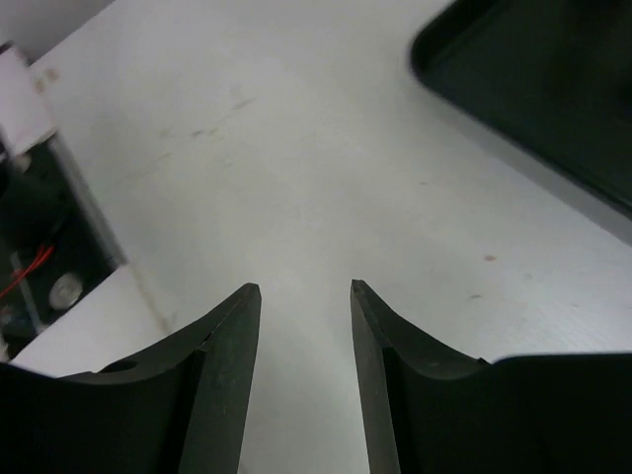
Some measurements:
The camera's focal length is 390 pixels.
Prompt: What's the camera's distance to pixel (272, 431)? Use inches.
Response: 9.7 in

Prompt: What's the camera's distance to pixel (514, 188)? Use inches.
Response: 10.4 in

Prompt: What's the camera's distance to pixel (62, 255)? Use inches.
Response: 13.3 in

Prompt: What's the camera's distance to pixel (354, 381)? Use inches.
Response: 9.6 in

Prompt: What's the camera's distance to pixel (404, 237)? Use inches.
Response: 10.7 in

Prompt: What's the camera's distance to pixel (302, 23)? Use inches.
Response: 14.9 in

